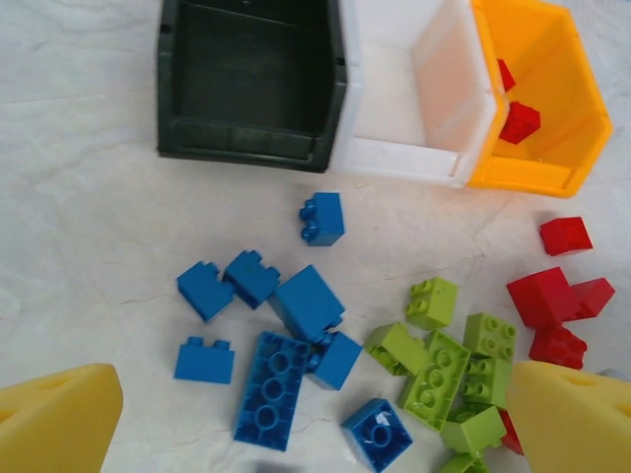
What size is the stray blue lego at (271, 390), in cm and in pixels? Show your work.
Physical size ≈ 6.3 cm
Edges: (258, 444), (285, 337)
Apparent size = √((285 - 258)² + (444 - 337)²) = 110 px
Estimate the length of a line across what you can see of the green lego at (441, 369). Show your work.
Physical size ≈ 6.2 cm
Edges: (417, 418), (455, 342)
Apparent size = √((455 - 417)² + (418 - 342)²) = 85 px
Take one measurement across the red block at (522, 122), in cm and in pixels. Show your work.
Physical size ≈ 3.7 cm
Edges: (515, 144), (528, 107)
Apparent size = √((528 - 515)² + (144 - 107)²) = 39 px
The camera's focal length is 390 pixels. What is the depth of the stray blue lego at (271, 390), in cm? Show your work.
Distance from the camera = focal length · physical size / apparent size = 390 · 6.3 / 110 = 22.3 cm
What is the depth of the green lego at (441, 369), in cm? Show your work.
Distance from the camera = focal length · physical size / apparent size = 390 · 6.2 / 85 = 28.4 cm
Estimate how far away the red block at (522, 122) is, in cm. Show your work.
Distance from the camera = focal length · physical size / apparent size = 390 · 3.7 / 39 = 37.0 cm
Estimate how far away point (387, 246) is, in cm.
31.5
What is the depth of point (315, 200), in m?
0.275
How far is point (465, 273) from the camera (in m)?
0.328
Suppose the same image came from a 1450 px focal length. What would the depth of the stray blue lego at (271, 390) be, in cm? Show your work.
Distance from the camera = focal length · physical size / apparent size = 1450 · 6.3 / 110 = 83.0 cm
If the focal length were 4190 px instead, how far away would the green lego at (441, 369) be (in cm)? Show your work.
Distance from the camera = focal length · physical size / apparent size = 4190 · 6.2 / 85 = 305.6 cm
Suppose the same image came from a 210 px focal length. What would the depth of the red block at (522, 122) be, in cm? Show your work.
Distance from the camera = focal length · physical size / apparent size = 210 · 3.7 / 39 = 19.9 cm
